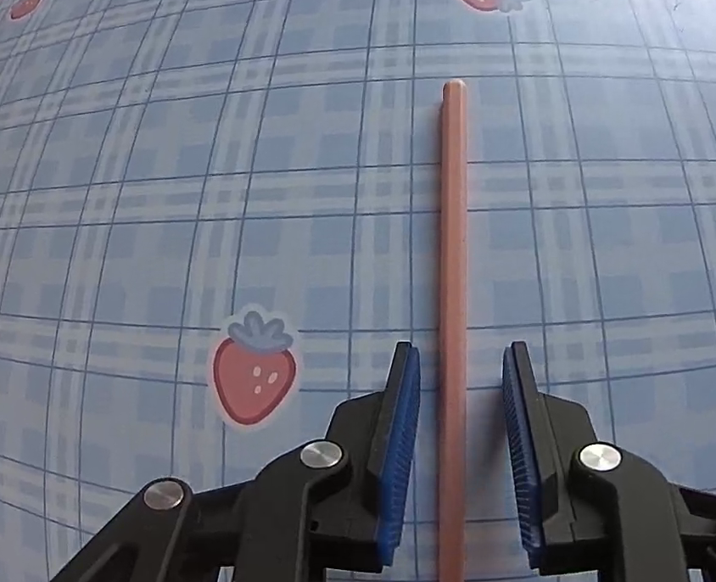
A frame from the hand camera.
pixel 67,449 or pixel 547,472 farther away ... pixel 67,449
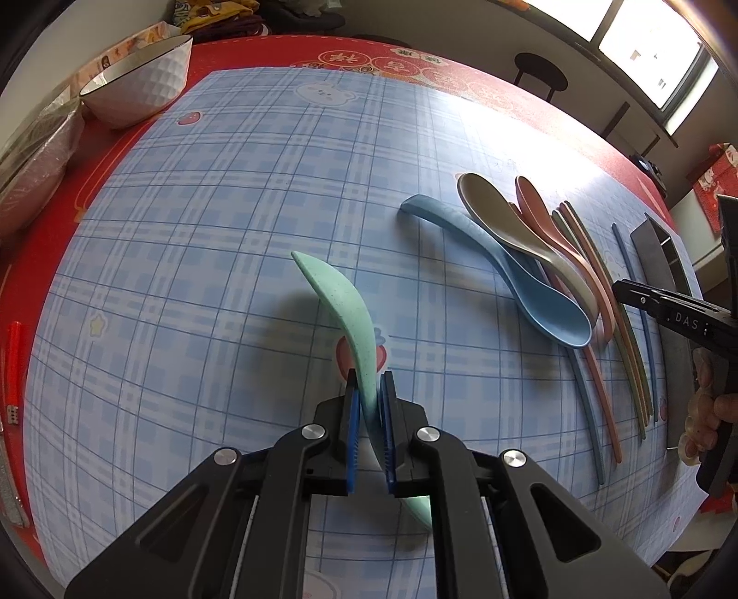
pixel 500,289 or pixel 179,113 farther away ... pixel 179,113
